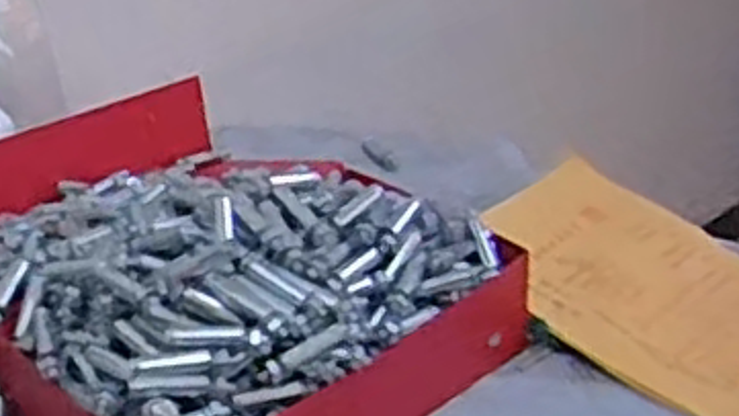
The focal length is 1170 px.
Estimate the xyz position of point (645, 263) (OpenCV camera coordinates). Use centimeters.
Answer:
(20.3, 4.1, 86.4)

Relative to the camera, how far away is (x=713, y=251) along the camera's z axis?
2.894ft

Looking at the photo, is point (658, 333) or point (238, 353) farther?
point (658, 333)

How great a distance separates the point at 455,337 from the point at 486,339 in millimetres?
23

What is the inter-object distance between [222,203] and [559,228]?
31.9cm

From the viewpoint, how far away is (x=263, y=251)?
2.195ft

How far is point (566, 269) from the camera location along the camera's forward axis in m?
0.860

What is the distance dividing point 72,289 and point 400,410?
0.719 feet

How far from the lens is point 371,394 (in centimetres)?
74.0

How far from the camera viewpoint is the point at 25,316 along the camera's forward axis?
0.694 m

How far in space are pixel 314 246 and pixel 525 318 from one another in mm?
179

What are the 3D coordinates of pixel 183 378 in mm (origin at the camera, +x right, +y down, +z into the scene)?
(-98, 90, 615)

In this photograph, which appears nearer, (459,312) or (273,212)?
(273,212)

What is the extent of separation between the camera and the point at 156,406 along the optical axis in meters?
0.604

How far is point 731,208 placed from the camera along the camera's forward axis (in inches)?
107.54

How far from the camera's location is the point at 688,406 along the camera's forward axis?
74.6cm

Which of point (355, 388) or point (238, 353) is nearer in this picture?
point (238, 353)

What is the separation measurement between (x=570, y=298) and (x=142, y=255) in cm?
31.2

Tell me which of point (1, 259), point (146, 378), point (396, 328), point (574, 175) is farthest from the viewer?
point (574, 175)

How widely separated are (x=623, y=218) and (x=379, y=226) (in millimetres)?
271

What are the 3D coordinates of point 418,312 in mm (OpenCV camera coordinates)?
(29, 62, 698)

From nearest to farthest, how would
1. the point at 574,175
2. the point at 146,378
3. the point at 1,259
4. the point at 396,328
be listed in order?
the point at 146,378 → the point at 396,328 → the point at 1,259 → the point at 574,175

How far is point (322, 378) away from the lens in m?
0.651
